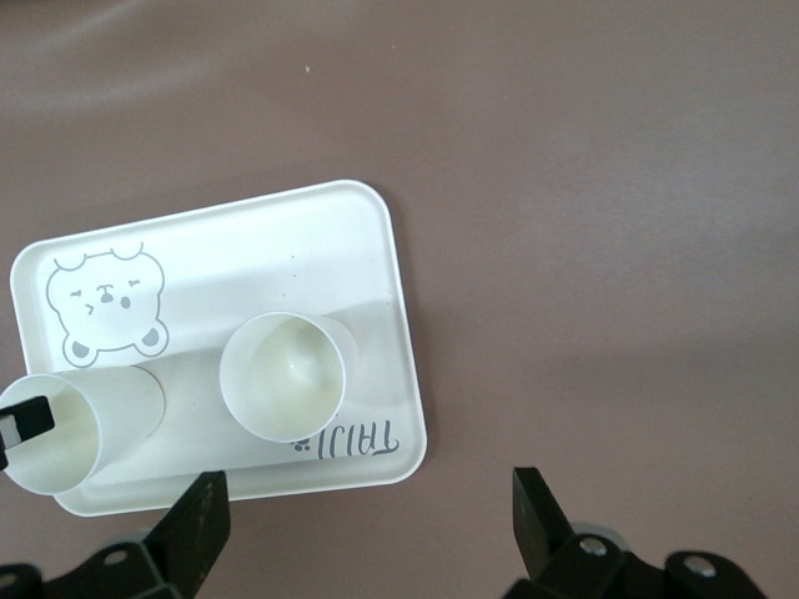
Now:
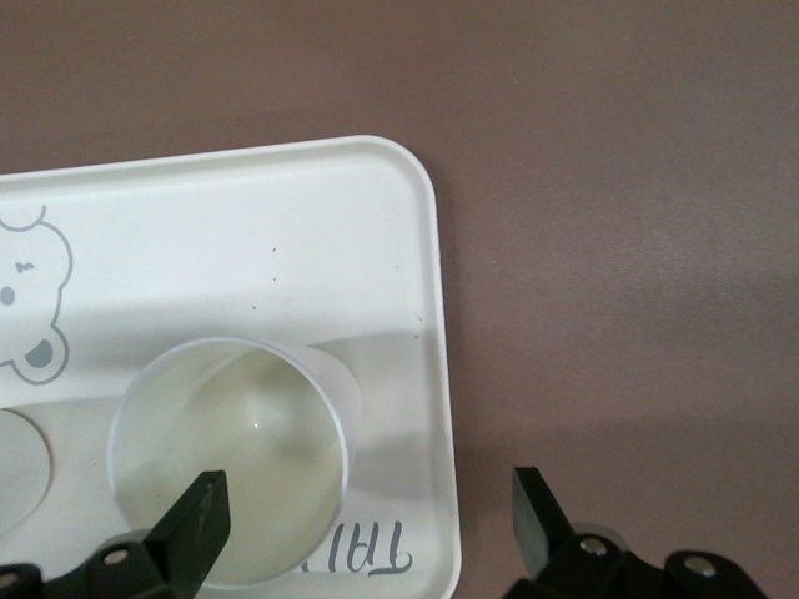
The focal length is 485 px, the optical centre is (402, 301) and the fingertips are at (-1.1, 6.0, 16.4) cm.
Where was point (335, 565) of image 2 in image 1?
[351, 451]
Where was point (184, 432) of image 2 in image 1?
[254, 372]
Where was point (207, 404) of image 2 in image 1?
[265, 355]
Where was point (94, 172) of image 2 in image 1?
[172, 219]
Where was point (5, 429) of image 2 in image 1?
[137, 381]
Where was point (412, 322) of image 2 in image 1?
[384, 294]
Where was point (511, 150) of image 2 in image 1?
[437, 178]
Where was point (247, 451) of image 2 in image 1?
[290, 383]
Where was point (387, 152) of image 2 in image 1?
[357, 189]
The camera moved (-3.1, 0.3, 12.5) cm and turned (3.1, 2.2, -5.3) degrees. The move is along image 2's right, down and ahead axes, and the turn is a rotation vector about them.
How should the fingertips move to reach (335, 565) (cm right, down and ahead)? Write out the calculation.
Match in image 1: (351, 451)
Lens distortion: small
With the camera's turn undone = (351, 451) rotated by (-3.1, -2.2, 5.3) degrees = (316, 475)
Disparity in y = 475 − 565 = -90 px
Pixels from centre = 475 − 301 = 174 px
Depth = (focal length × move down − pixels from centre × move ahead) ÷ disparity = (485 × 0.3 − 174 × 12.5) ÷ (-90) = (145.5 − 2175) ÷ (-90) = -2029.5 ÷ (-90) = 22.6 cm
Right of the camera ≈ -3.2 cm
Down from the camera ≈ 12.5 cm
From the fingertips = (right, down, depth) − fingertips = (-3.2, 12.5, 22.6) − (-1.1, 6.0, 16.4) = (-2.1, 6.5, 6.2) cm
Between the fingers? no
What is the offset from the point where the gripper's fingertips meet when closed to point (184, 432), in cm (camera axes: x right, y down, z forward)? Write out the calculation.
Match in image 1: (254, 372)
Lens distortion: small
With the camera's turn undone = (254, 372) rotated by (-3.1, -2.2, 5.3) degrees = (225, 385)
Disparity in y = 385 − 432 = -47 px
Pixels from centre = 385 − 301 = 84 px
Depth = (focal length × move down − pixels from centre × move ahead) ÷ disparity = (485 × 0.3 − 84 × 12.5) ÷ (-47) = (145.5 − 1050) ÷ (-47) = -904.5 ÷ (-47) = 19.2 cm
Right of the camera = (x − centre x) × depth ÷ focal length = (184 − 402) × 19.2 ÷ 485 = -8.6 cm
Down from the camera = (y − centre y) × depth ÷ focal length = (432 − 301) × 19.2 ÷ 485 = 5.2 cm
From the fingertips = (right, down, depth) − fingertips = (-8.6, 5.2, 19.2) − (-1.1, 6.0, 16.4) = (-7.5, -0.8, 2.8) cm
Between the fingers? no
